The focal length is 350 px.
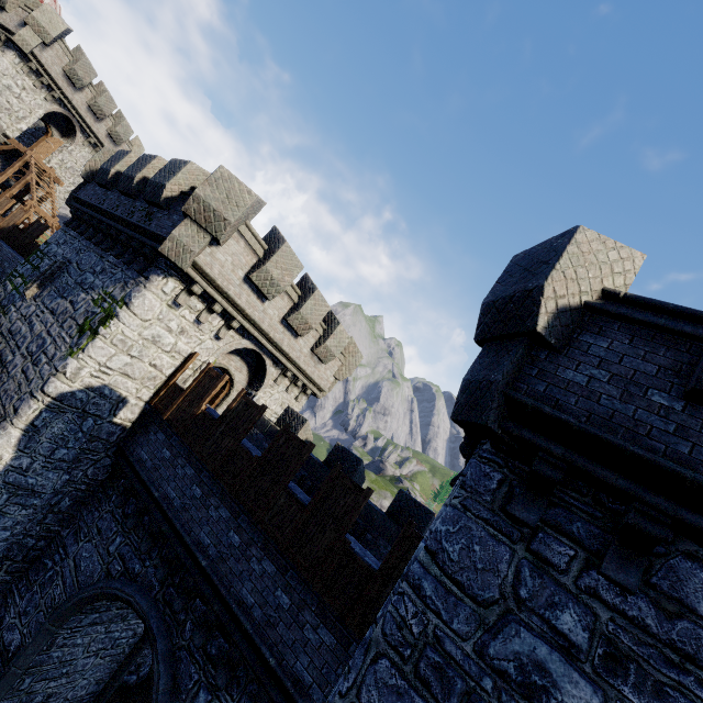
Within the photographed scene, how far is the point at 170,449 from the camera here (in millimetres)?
10633

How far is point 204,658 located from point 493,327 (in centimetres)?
939

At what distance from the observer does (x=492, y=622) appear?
3988 mm

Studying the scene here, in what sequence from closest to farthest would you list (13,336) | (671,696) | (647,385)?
(671,696), (647,385), (13,336)

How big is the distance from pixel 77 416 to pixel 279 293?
23.7ft

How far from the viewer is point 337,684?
4.45m

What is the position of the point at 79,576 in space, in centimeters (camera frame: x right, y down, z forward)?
(-781, 645, 1009)

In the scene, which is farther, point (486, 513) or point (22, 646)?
point (22, 646)

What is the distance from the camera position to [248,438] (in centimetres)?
1428

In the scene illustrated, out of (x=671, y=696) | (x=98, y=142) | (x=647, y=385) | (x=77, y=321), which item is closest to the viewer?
(x=671, y=696)

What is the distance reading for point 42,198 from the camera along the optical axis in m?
23.0

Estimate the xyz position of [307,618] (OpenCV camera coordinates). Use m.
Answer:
(-0.90, 5.42, 7.12)

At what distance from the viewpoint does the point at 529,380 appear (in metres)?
4.71

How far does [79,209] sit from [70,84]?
1906 cm

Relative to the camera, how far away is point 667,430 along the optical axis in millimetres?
3914

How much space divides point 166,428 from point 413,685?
981 cm

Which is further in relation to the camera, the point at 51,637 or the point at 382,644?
the point at 51,637

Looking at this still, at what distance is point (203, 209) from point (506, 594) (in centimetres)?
1118

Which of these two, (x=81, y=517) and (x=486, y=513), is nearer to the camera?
(x=486, y=513)

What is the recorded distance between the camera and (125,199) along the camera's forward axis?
13336 mm

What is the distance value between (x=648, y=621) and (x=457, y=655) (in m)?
1.99

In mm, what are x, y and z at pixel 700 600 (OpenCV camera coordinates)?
(3496, 2494, 3523)

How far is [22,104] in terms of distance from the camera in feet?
79.5
